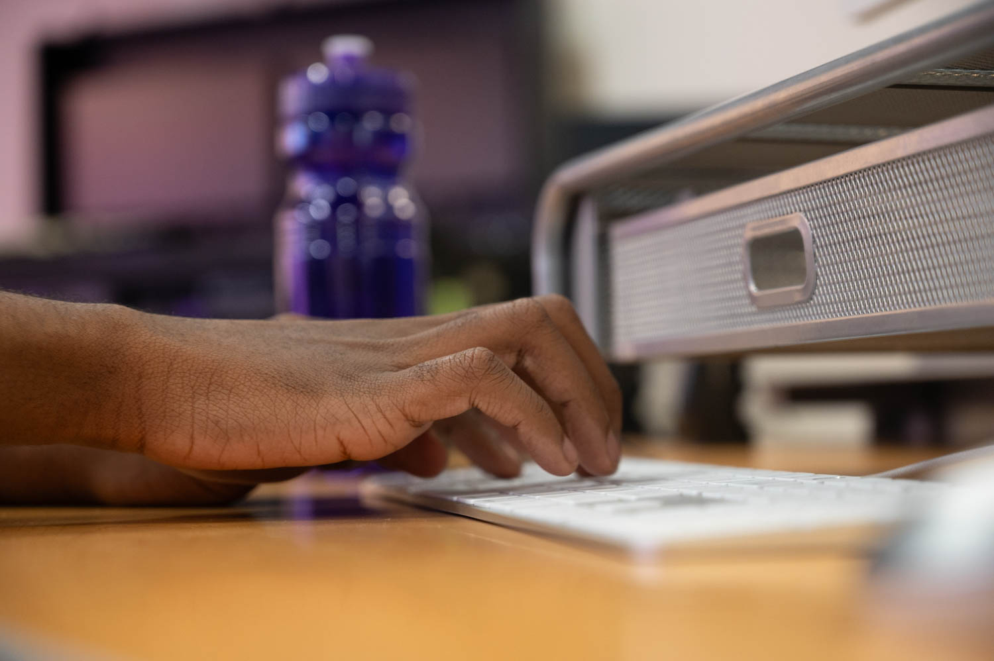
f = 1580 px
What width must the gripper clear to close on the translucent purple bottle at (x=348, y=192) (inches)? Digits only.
3

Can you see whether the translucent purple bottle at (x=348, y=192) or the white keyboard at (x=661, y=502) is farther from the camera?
translucent purple bottle

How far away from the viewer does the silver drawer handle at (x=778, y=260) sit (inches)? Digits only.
25

